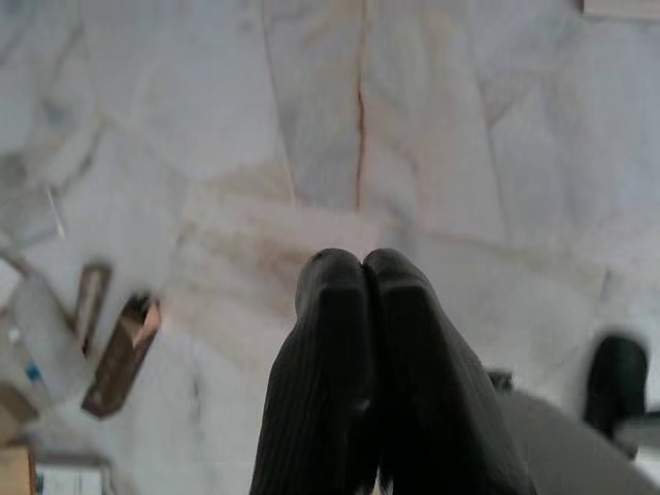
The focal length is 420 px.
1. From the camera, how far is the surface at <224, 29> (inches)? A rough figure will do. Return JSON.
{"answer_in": 29}
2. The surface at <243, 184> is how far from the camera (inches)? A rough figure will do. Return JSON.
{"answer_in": 27}
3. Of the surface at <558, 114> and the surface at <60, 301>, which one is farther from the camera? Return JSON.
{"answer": "surface at <60, 301>"}
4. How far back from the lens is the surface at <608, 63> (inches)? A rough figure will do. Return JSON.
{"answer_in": 25}
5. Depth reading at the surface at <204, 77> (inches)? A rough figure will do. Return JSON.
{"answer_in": 29}
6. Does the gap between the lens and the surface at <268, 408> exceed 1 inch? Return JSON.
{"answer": true}
